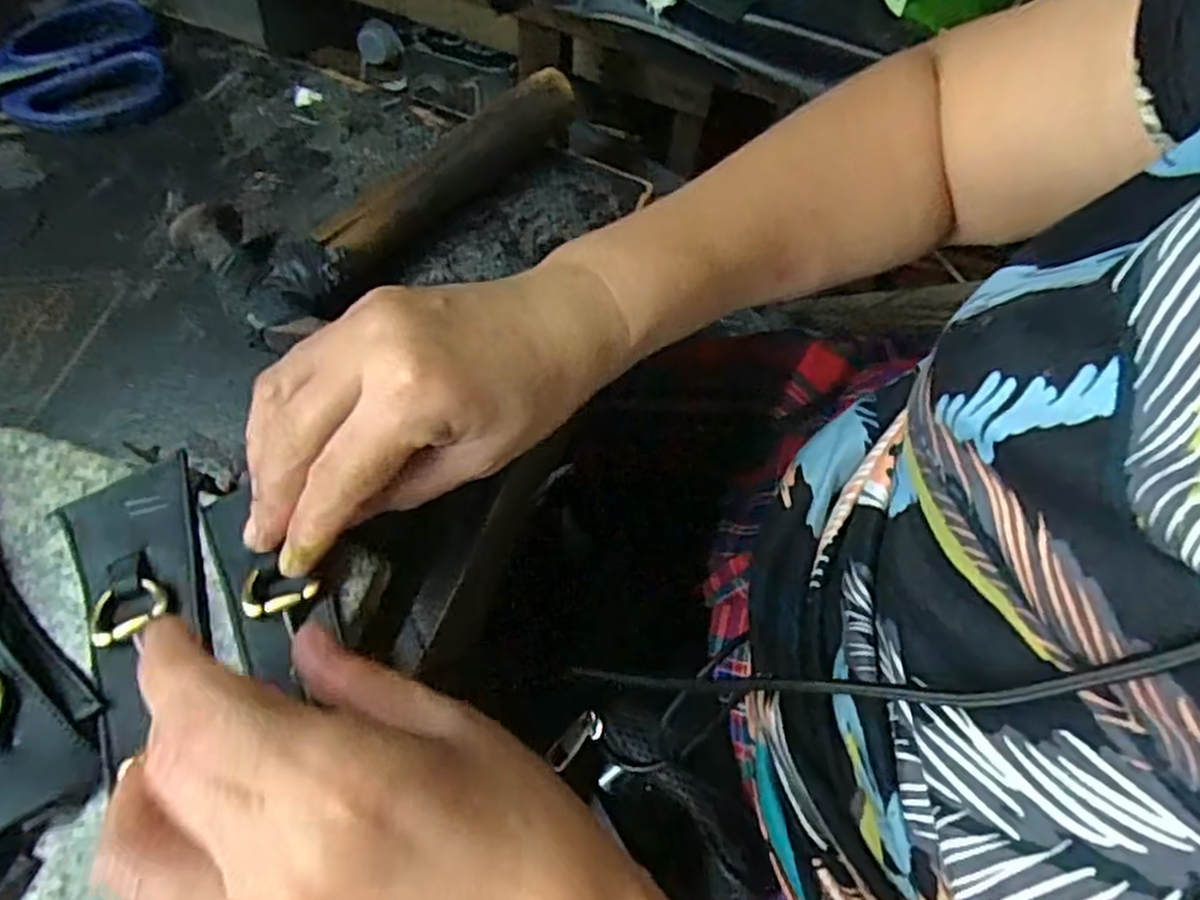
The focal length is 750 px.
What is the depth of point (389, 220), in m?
0.33
